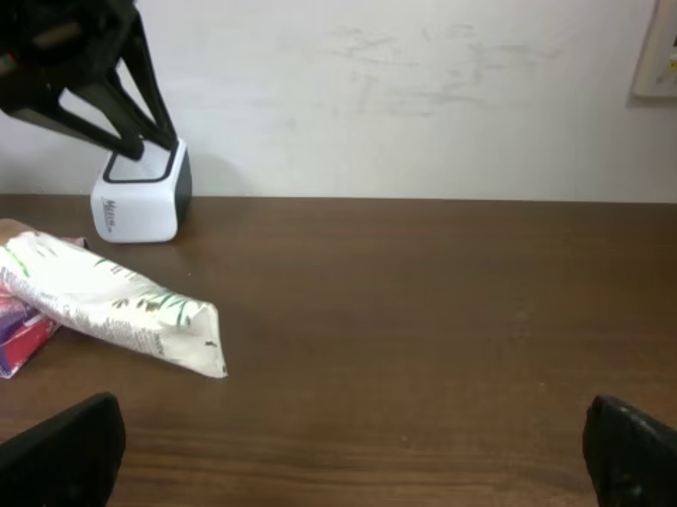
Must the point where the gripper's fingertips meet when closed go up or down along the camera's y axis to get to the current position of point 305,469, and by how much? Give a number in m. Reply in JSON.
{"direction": "down", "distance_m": 0.094}

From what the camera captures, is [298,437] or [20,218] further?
[20,218]

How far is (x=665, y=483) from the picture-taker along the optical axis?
7.0 cm

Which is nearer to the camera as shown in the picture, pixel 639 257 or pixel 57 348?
pixel 57 348

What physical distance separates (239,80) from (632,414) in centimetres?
56.9

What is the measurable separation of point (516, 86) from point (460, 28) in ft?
0.33

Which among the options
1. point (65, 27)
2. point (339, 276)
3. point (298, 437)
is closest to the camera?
point (65, 27)

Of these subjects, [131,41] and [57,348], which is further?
[57,348]

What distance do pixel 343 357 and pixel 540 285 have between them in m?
0.22

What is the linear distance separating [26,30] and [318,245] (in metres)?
0.34

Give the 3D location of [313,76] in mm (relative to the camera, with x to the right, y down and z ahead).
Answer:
(-30, -216, 557)

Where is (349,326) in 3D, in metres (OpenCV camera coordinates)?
(0.009, 0.061, 0.388)

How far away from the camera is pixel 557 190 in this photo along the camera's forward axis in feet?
2.02

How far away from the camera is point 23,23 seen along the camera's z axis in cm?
21.2

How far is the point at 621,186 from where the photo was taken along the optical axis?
23.98 inches

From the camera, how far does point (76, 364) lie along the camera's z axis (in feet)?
1.15

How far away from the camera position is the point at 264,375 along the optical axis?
13.34 inches

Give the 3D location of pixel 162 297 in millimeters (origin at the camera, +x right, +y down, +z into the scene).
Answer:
(-118, 30, 311)

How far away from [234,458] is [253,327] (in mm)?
126

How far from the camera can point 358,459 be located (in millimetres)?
276

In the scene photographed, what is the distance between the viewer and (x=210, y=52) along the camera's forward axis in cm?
55.0

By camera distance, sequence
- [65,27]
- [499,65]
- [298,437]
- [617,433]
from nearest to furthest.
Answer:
[617,433]
[65,27]
[298,437]
[499,65]

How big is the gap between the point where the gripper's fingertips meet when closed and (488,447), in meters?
0.23

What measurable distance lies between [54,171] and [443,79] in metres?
0.54

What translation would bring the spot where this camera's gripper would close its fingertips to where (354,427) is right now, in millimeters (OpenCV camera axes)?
(9, 79, 202)

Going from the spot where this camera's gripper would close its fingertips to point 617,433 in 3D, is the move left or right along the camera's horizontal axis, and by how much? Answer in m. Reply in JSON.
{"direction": "right", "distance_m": 0.049}

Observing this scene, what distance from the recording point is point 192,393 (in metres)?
0.32
